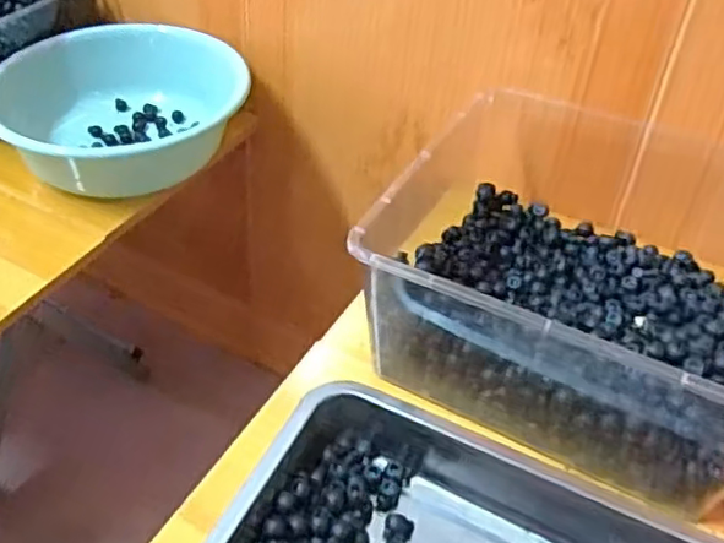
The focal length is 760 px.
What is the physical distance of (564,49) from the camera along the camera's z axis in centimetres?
73.8

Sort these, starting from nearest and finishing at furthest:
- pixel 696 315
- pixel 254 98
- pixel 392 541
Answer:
1. pixel 392 541
2. pixel 696 315
3. pixel 254 98

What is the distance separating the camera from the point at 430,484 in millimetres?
587

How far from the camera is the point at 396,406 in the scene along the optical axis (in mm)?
610

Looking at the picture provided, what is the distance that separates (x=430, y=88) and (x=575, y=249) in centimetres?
22.6

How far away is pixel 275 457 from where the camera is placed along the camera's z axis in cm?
53.5

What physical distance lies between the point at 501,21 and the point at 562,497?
432 millimetres

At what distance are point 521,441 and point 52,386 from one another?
0.791 meters

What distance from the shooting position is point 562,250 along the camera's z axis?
762 millimetres

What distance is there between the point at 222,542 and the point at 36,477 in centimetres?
75.0

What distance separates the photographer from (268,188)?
3.384ft

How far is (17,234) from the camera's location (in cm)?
79.8

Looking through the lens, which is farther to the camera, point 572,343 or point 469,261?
point 469,261

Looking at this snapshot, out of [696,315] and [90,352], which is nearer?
[696,315]

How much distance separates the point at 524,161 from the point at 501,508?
0.372 m

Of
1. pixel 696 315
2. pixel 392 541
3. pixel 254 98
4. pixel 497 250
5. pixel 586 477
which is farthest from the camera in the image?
pixel 254 98

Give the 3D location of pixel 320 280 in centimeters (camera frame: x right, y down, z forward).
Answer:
(-6.4, 1.1, 108.3)

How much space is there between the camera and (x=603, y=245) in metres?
0.754

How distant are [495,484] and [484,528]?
37 millimetres

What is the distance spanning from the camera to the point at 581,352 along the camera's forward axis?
24.84 inches

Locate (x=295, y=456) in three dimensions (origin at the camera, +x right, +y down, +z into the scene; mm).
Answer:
(-51, 134, 565)

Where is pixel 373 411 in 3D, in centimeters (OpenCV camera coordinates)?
(0.4, 10.7, 61.2)

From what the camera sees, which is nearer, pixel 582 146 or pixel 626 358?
pixel 626 358
